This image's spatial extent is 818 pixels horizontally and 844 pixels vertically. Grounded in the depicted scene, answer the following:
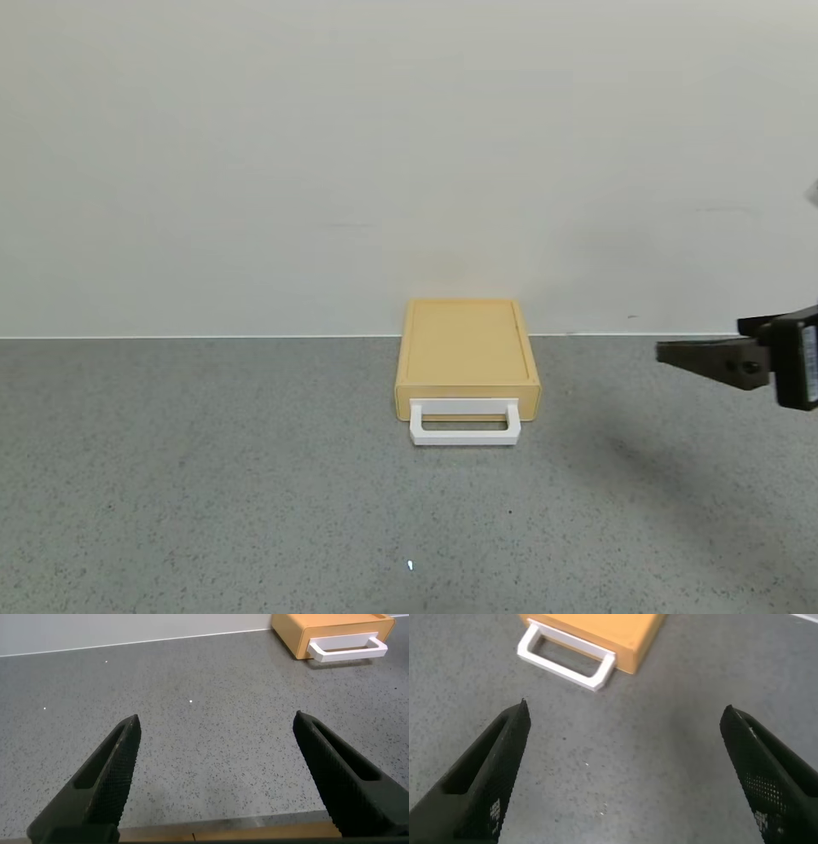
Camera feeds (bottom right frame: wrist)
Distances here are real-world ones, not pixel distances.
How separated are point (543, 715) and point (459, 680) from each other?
0.165 meters

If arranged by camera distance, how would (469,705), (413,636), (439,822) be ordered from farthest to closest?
(413,636)
(469,705)
(439,822)

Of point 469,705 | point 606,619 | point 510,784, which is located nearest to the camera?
point 510,784

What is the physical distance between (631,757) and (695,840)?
0.448 feet

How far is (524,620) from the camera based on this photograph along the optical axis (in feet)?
1.343

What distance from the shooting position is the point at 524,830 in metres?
0.365

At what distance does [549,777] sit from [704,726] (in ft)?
0.779

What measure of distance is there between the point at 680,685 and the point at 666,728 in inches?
2.86

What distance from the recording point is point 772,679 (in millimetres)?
402

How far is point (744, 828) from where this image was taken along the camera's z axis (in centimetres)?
34.9

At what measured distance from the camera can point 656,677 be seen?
0.414 m

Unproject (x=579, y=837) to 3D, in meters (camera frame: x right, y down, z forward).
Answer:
(-0.046, 0.148, 0.359)

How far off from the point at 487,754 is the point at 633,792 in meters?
0.301

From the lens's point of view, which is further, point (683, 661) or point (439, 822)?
point (683, 661)

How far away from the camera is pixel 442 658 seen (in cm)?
45.0

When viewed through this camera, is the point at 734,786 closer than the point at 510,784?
No

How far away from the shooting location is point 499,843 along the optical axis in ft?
1.191

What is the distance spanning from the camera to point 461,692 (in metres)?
0.429

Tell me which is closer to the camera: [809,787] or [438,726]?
[809,787]

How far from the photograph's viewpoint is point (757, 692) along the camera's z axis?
1.307ft

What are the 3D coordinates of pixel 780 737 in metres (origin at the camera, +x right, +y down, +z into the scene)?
(0.236, 0.012, 0.379)

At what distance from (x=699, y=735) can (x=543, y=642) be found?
0.295 m

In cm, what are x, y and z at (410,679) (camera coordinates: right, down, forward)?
(-35.2, -8.6, 44.3)
